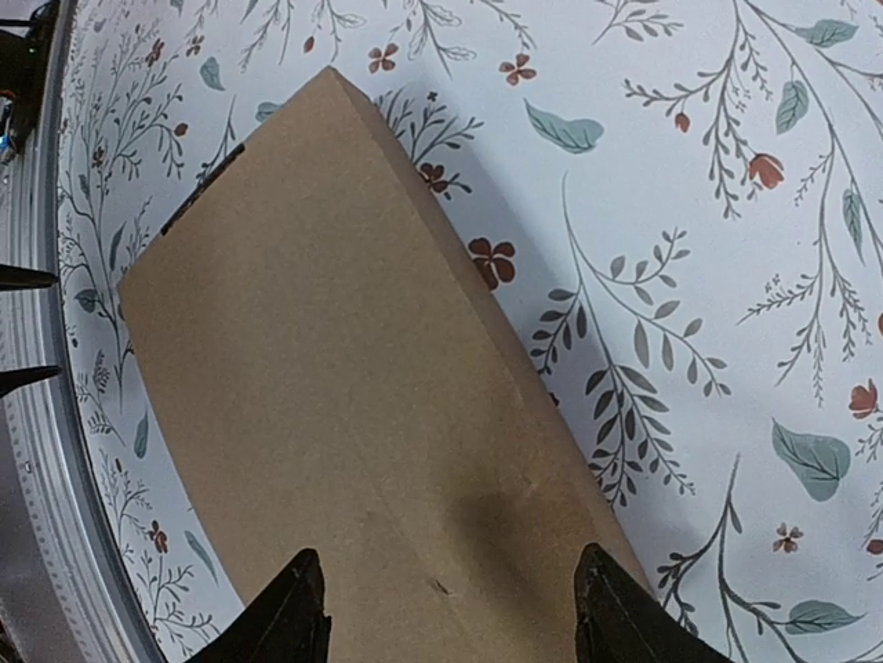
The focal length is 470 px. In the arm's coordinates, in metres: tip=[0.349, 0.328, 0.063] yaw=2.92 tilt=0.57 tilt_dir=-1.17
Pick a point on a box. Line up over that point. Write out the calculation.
Box: pixel (353, 406)
Where the gripper would land: (475, 539)
Gap right in the image: about -0.033 m
Gap up in the image: about 0.034 m
Image right, in the arm's axes = (cos(yaw), sin(yaw)) = (cos(2.92), sin(2.92)) = (-0.976, 0.220)
Image up, in the arm's axes = (-sin(yaw), cos(yaw)) = (-0.220, -0.976)
Move = gap right * image right + gap up * image up = -0.033 * (-0.976, 0.220) + 0.034 * (-0.220, -0.976) = (0.025, -0.040) m
Goal = tip + move = (0.349, 0.328) + (0.025, -0.040) = (0.374, 0.288) m
Distance to move = sqrt(0.025^2 + (-0.040)^2) = 0.047 m
Already lined up (within 0.02 m)? 0.047 >= 0.02, so no
